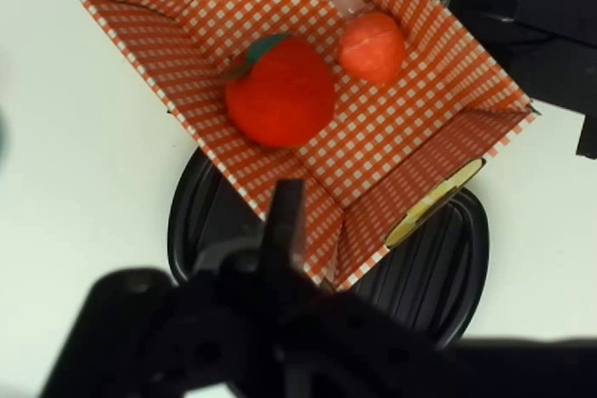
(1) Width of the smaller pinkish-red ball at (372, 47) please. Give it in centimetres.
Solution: 4.9 centimetres.
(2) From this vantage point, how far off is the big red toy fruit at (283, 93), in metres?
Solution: 0.429 metres.
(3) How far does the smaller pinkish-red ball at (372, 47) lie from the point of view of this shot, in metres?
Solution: 0.448 metres.
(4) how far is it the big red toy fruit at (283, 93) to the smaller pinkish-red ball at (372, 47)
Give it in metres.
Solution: 0.074 metres.
